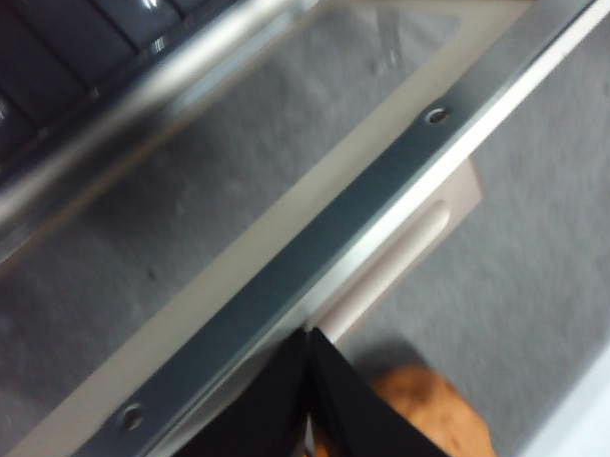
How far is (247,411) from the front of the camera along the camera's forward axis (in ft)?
0.267

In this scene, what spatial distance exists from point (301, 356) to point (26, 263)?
220 millimetres

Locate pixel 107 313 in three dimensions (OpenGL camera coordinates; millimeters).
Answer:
(-114, -49, -264)

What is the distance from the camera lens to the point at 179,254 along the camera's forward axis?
10.76 inches

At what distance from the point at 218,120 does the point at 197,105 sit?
1.5 centimetres

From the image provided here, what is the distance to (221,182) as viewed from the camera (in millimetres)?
281

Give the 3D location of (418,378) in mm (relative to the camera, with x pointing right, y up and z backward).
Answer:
(66, -87, -263)

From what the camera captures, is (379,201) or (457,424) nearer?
(379,201)

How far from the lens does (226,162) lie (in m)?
0.282

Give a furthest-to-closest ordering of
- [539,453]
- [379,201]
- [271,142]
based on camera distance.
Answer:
1. [539,453]
2. [271,142]
3. [379,201]

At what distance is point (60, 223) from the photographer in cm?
26.3

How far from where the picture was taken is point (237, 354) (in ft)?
0.358

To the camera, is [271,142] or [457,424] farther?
[271,142]

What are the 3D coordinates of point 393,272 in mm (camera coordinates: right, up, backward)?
(30, -15, -154)

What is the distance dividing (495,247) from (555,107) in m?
0.112

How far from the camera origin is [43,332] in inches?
10.15

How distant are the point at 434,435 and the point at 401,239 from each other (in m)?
0.148

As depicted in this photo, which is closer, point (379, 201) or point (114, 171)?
point (379, 201)

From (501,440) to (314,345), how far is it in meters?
0.262

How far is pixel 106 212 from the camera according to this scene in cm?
26.8

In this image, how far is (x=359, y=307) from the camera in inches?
5.86

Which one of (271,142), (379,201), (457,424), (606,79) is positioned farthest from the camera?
(606,79)

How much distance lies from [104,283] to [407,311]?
187 millimetres
